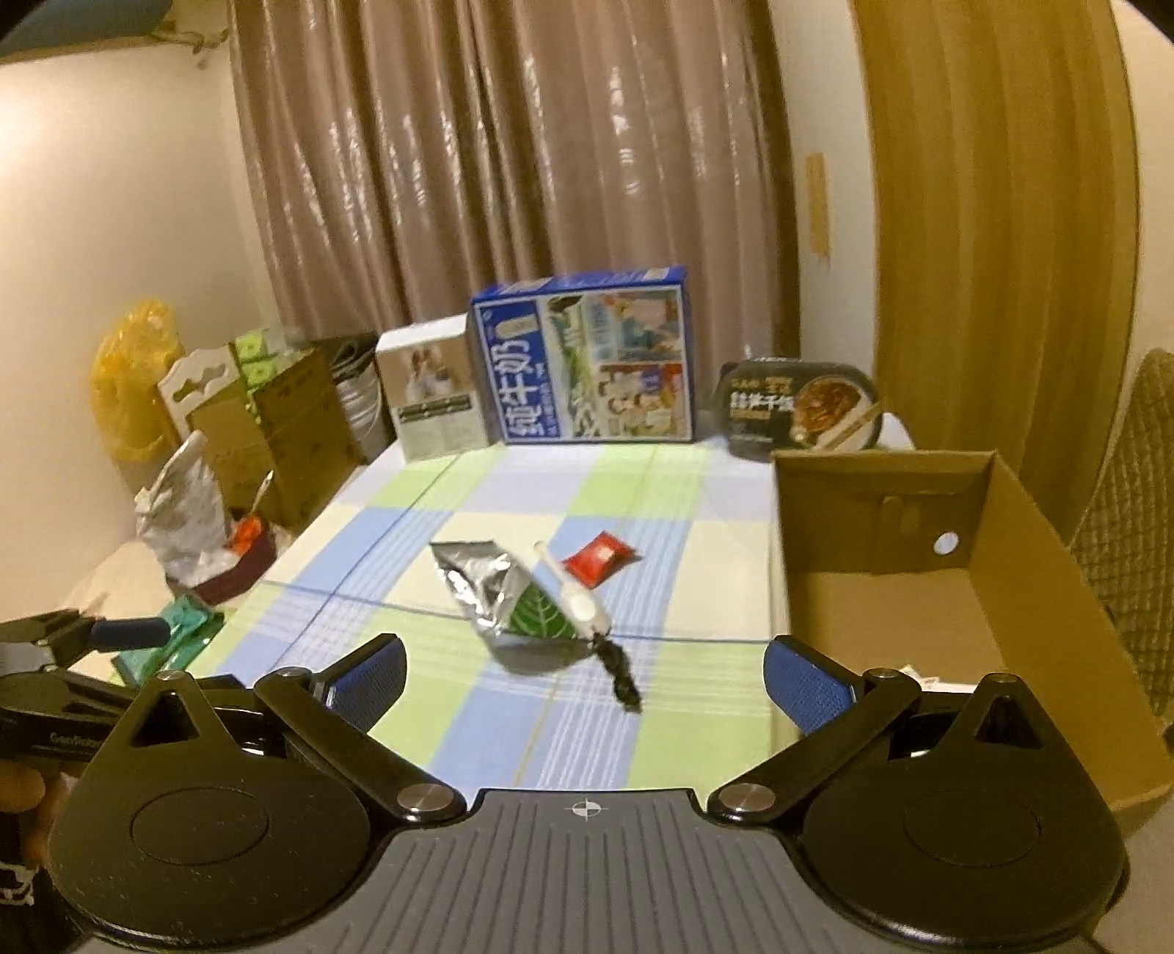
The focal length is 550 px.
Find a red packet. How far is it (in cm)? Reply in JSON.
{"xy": [605, 555], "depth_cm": 52.5}
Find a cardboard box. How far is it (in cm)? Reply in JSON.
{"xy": [874, 594], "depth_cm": 44.1}
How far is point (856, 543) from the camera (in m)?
0.448
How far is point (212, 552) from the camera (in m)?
1.062
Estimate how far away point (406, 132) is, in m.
1.337
